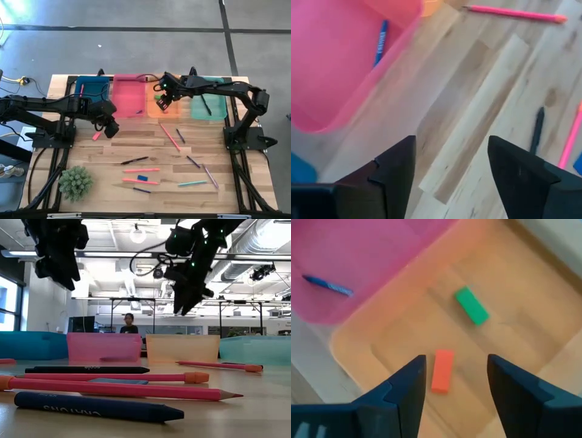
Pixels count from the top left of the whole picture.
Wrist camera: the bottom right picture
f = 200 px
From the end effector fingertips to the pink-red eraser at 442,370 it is 12.2 cm.
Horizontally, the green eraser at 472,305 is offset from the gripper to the right.
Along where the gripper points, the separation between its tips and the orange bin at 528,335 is 12.6 cm.
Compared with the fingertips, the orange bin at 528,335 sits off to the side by 9.7 cm right.
